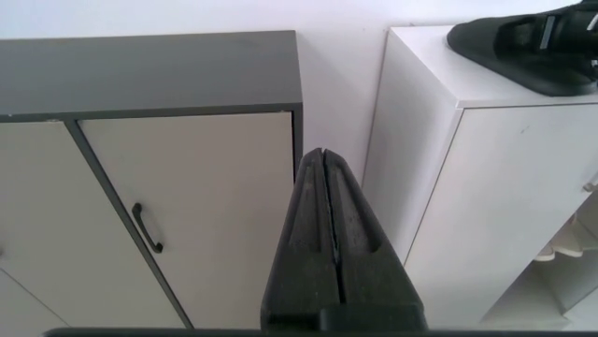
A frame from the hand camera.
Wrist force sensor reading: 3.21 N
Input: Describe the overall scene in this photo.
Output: The photo shows low cabinets with pale doors standing against a white wall, the left one with a dark grey top and frame. A black object rests on top of the white cabinet on the right. The dark jaws of a gripper reach up from the bottom of the view.
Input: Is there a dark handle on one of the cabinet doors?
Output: Yes, a pale door on the left has a dark handle.
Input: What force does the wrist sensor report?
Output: 3.21 N
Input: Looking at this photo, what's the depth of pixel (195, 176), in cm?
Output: 44.6 centimetres
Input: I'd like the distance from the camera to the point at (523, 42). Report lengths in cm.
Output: 45.1 centimetres
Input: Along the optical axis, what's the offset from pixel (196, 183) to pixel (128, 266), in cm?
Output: 11.6 centimetres
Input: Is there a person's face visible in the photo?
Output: No, no face is visible.
